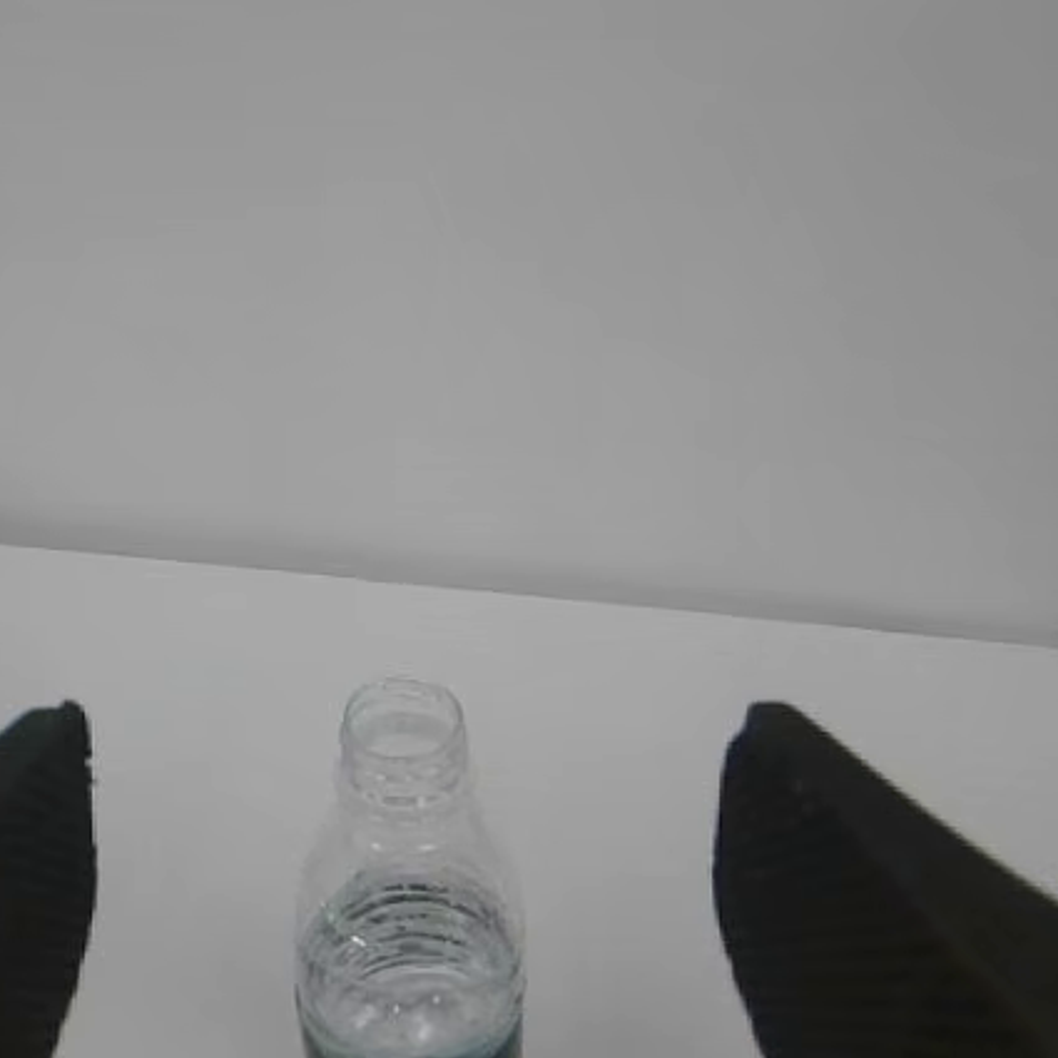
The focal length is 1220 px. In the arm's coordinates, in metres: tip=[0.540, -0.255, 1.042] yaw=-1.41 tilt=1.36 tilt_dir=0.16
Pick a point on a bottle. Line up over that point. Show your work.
Bottle: at (409, 942)
Where the gripper would land: below the image
Error right in the image ≈ 0.007 m
Error up in the image ≈ 0.093 m
Image right, in the arm's axes = (cos(yaw), sin(yaw)) = (cos(-1.41), sin(-1.41)) = (0.160, -0.987)
Image up, in the arm's axes = (-sin(yaw), cos(yaw)) = (0.987, 0.160)
Move = error right × image right + error up × image up = 0.007 × (0.160, -0.987) + 0.093 × (0.987, 0.160) = (0.093, 0.008) m
New position = tip + move = (0.540, -0.255) + (0.093, 0.008) = (0.633, -0.247) m
Distance to move = √(0.093² + 0.008²) = 0.093 m
Lined up before the move (within 0.02 m)? 0.093 ≥ 0.02, so no
